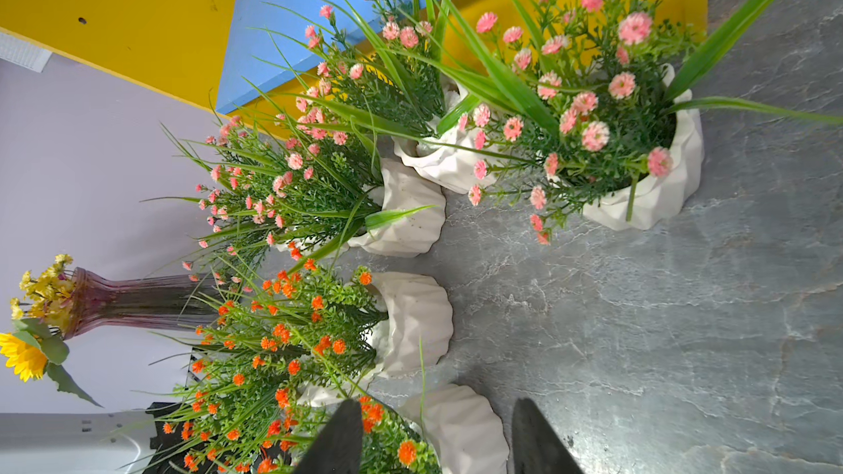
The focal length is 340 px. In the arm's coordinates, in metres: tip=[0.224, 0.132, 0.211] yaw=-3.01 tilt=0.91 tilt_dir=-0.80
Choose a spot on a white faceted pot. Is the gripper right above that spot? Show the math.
White faceted pot: pixel (406, 239)
Going straight down, the gripper lands at: (602, 354)
Gap right in the image ≈ -0.155 m
Gap up in the image ≈ 0.091 m
Image right, in the arm's axes = (cos(yaw), sin(yaw)) = (cos(-3.01), sin(-3.01)) = (-0.991, -0.131)
Image up, in the arm's axes = (-sin(yaw), cos(yaw)) = (0.131, -0.991)
Move = gap right * image right + gap up * image up = -0.155 * (-0.991, -0.131) + 0.091 * (0.131, -0.991) = (0.166, -0.070) m
New position = tip + move = (0.224, 0.132) + (0.166, -0.070) = (0.390, 0.062) m
Length of the move = sqrt(0.166^2 + (-0.070)^2) = 0.180 m
Lined up (within 0.02 m)? 0.180 >= 0.02, so no
